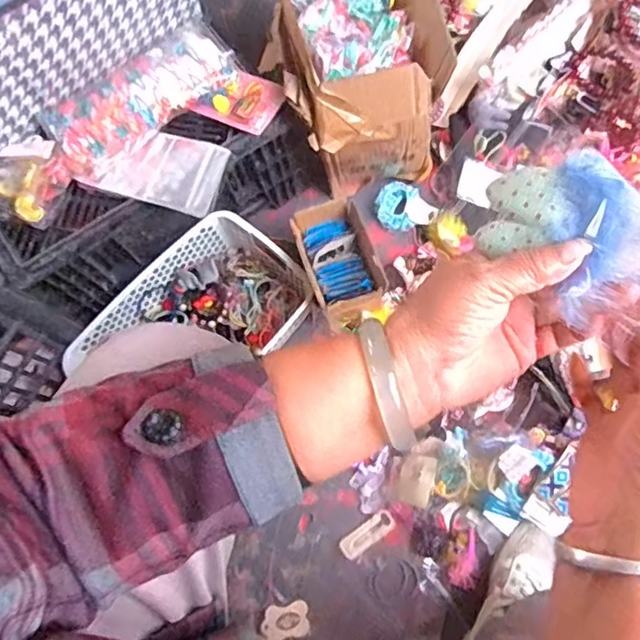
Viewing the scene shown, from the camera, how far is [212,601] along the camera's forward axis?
0.421m

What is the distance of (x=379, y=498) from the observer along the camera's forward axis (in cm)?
78.3

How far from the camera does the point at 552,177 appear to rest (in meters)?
0.297

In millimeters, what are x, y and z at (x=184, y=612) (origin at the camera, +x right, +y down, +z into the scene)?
(-87, 195, 410)

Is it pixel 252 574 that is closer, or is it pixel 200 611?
pixel 200 611

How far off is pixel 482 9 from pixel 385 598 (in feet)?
3.057

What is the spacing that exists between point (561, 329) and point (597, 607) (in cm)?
14.6

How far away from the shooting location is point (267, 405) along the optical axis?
29.2 cm

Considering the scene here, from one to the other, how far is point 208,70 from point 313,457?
58.6cm

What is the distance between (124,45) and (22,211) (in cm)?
23.2

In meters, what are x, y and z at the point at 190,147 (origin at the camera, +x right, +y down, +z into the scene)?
(-0.156, -0.218, 0.760)

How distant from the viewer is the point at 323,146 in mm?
731

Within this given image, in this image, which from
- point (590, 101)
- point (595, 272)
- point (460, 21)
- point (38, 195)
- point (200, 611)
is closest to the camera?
point (595, 272)

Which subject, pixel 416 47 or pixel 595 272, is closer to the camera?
pixel 595 272

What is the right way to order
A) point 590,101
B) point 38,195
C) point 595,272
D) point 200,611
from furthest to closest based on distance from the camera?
point 590,101 > point 38,195 > point 200,611 > point 595,272

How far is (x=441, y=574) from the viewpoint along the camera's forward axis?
0.747 metres

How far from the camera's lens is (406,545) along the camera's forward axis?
766 mm

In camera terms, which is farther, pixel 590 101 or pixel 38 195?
pixel 590 101

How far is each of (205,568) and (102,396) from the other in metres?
0.176

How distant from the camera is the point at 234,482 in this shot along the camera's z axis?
0.975 feet

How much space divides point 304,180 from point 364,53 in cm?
23.3

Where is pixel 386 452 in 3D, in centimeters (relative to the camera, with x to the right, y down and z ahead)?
(9.7, 18.1, 79.7)

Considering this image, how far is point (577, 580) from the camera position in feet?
0.848
